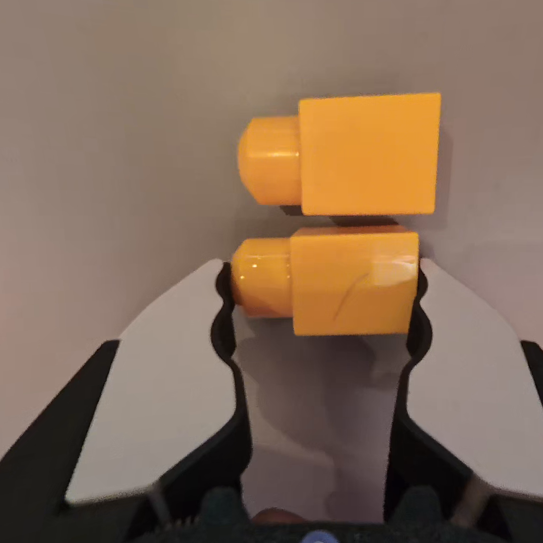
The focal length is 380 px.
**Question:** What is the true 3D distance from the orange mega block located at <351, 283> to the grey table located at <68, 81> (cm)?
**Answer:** Estimated: 12.8 centimetres.

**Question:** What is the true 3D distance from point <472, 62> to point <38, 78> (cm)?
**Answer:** Estimated: 15.4 centimetres.

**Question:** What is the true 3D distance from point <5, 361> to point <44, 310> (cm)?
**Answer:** Estimated: 3.6 centimetres.

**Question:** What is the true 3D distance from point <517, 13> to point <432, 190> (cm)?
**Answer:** Estimated: 6.7 centimetres.

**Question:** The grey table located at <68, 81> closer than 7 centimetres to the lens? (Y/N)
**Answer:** N

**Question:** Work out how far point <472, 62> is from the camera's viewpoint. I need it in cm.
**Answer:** About 11.9 centimetres.

